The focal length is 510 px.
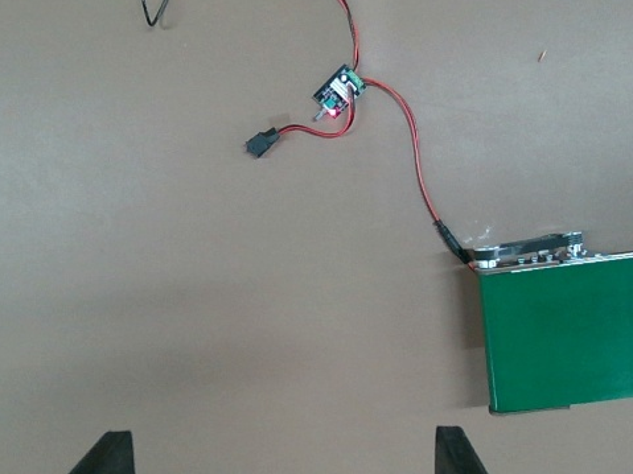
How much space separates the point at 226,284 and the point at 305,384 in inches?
5.97

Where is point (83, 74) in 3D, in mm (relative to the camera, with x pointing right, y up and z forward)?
(-262, 183, 578)

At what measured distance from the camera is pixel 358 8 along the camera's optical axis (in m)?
0.563

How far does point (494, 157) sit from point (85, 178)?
1.532ft

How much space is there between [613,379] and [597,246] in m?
0.150

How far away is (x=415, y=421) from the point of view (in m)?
0.605

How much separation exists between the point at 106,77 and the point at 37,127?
0.099m

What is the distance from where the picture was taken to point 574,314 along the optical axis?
0.517 meters

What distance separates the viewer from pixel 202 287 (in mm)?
597

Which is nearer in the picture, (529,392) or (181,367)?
(529,392)

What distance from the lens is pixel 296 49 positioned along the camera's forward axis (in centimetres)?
56.9

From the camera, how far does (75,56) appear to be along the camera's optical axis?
0.577 meters

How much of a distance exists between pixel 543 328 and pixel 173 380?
42.1cm

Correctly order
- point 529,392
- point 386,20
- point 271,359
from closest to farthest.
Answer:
point 529,392 → point 386,20 → point 271,359

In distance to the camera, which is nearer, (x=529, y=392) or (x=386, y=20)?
(x=529, y=392)

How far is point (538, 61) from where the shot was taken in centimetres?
56.2

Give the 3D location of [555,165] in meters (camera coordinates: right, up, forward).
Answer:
(0.269, 0.080, 0.572)

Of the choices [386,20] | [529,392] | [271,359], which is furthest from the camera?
[271,359]

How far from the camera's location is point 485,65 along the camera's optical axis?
56.4 cm

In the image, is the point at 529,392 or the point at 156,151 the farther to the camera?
the point at 156,151

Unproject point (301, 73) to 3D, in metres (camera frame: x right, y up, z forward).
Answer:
(-0.016, 0.182, 0.571)

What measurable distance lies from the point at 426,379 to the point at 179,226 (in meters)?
0.340

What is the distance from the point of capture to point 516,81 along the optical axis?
1.853ft
